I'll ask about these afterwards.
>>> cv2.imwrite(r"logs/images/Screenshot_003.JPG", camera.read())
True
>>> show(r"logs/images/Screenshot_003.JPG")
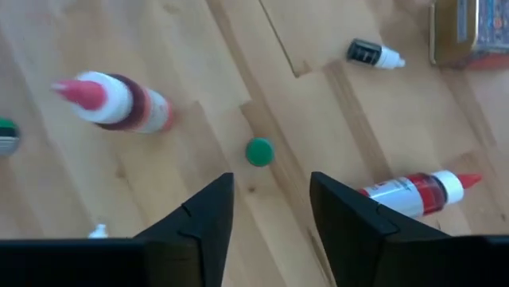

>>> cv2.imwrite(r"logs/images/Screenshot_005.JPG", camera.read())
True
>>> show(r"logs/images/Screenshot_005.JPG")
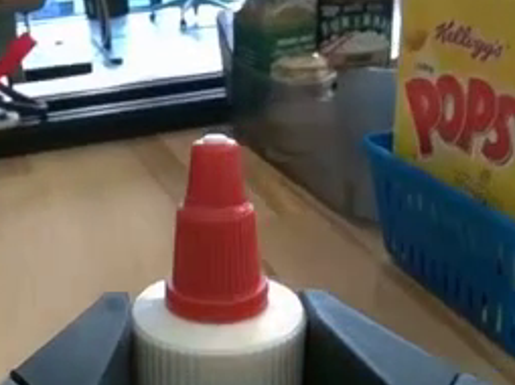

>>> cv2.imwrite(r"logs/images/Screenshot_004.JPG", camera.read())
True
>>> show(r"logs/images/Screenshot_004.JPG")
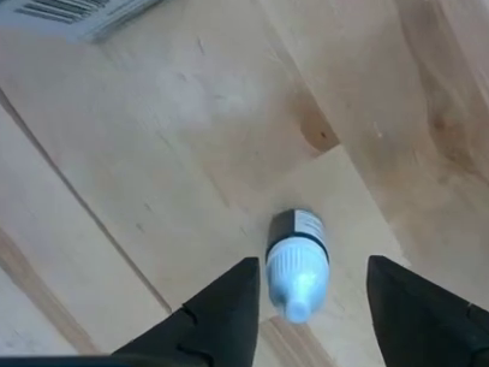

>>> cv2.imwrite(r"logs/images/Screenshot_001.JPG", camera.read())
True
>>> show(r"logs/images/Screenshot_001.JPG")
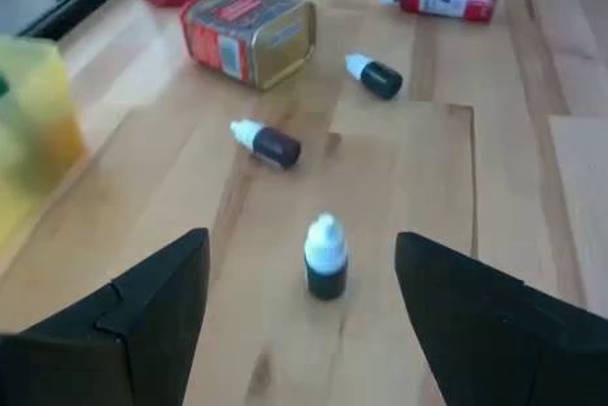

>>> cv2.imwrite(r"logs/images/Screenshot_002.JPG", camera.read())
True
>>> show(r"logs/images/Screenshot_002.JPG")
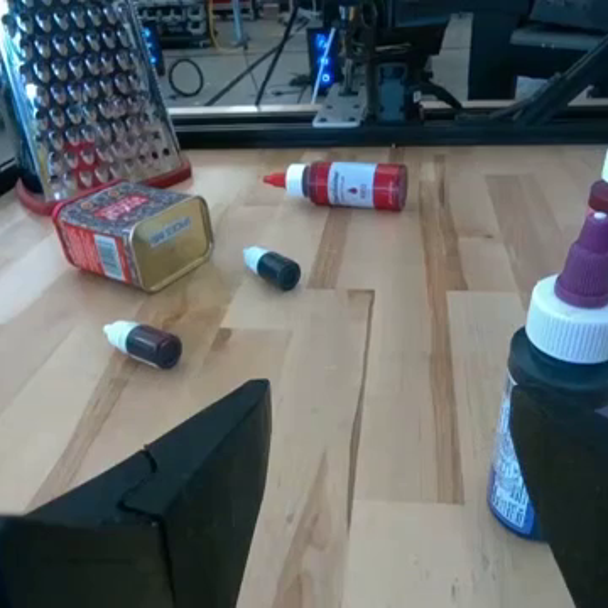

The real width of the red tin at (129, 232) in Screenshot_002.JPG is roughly 10cm.
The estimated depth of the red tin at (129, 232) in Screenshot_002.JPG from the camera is 33cm.
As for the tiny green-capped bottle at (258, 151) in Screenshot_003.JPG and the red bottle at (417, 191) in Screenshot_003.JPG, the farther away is the red bottle.
